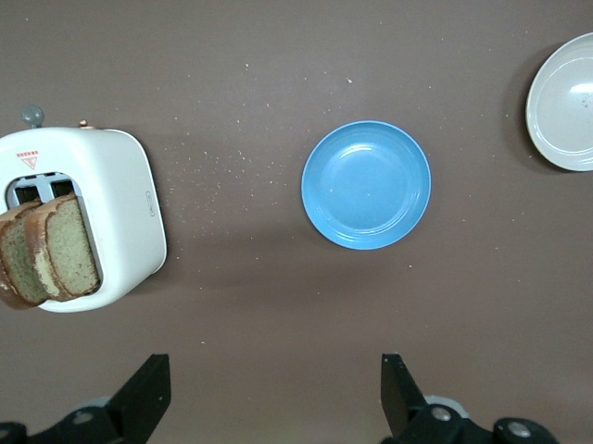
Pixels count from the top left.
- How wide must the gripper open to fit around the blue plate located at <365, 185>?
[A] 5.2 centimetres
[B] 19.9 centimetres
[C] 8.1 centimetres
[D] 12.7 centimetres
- B
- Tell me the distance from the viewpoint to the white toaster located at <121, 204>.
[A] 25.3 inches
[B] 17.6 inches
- B
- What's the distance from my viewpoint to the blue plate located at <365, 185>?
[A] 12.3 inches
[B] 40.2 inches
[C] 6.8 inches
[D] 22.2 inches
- D
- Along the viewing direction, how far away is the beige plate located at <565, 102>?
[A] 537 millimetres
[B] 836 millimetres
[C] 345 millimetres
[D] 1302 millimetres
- A
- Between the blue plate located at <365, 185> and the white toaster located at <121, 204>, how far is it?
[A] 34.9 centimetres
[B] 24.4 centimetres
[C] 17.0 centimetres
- A
